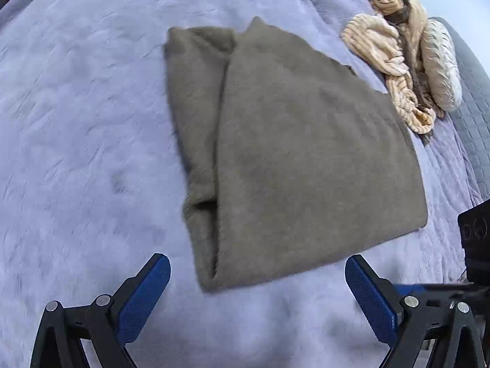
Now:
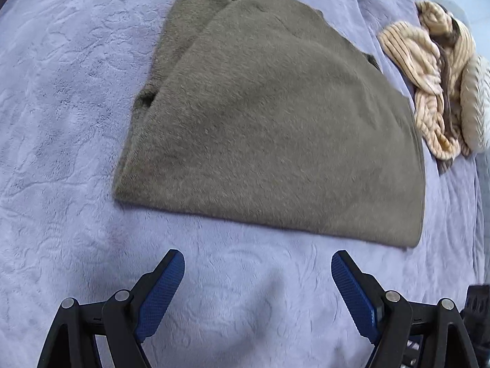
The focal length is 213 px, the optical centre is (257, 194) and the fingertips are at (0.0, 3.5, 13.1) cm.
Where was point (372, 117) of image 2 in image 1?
[371, 134]
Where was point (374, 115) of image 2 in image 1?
[371, 131]
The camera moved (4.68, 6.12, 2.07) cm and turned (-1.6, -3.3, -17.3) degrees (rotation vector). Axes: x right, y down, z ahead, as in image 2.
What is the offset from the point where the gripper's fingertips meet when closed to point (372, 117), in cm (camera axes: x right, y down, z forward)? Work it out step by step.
Same point in image 1: (371, 134)
Lens distortion: too large to triangulate
Estimated depth ~ 23.2 cm
Right of the camera ~ 14.9 cm
Down from the camera ~ -10.0 cm
From the fingertips = (right, down, depth) - fingertips = (14.9, -10.0, 23.2) - (0.0, 3.5, 13.1) = (14.9, -13.5, 10.1) cm
Between the fingers? no
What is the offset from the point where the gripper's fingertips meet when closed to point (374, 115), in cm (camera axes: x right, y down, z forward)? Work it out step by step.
Same point in image 1: (371, 131)
Lens distortion: too large to triangulate
Estimated depth ~ 23.6 cm
Right of the camera ~ 15.4 cm
Down from the camera ~ -10.5 cm
From the fingertips = (right, down, depth) - fingertips = (15.4, -10.5, 23.6) - (0.0, 3.5, 13.1) = (15.4, -14.0, 10.5) cm
Between the fingers? no
